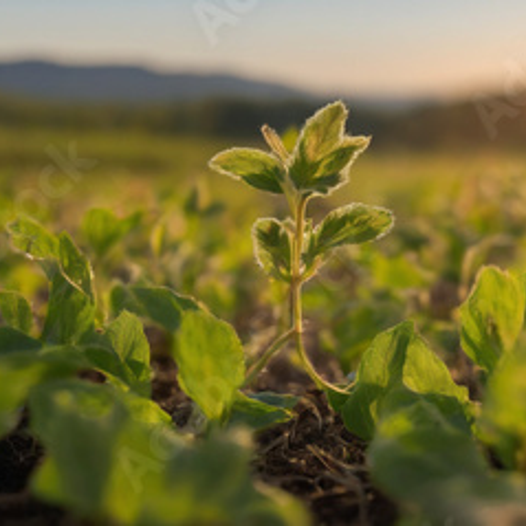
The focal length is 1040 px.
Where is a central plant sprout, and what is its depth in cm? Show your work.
Pixel: (298, 232)
Edges: (315, 113), (318, 386)
Size in the image = √((318 - 315)² + (386 - 113)²) = 273 px
True size ≈ 13.3 cm
Depth = focal length × true size / size in the image = 1040 × 13.3 / 273 = 50.7 cm
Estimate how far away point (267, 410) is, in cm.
50.3
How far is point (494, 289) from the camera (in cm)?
51.3
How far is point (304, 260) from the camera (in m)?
0.519
